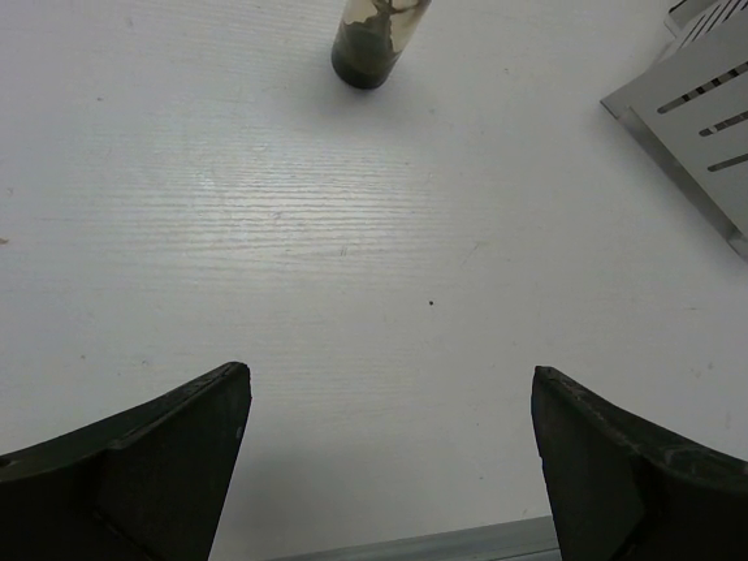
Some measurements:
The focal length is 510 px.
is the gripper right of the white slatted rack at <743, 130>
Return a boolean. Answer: False
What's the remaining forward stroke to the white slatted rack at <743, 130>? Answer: 24.2 centimeters.
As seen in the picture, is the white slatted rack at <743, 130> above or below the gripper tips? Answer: Above.
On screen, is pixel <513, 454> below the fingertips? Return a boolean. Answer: True.
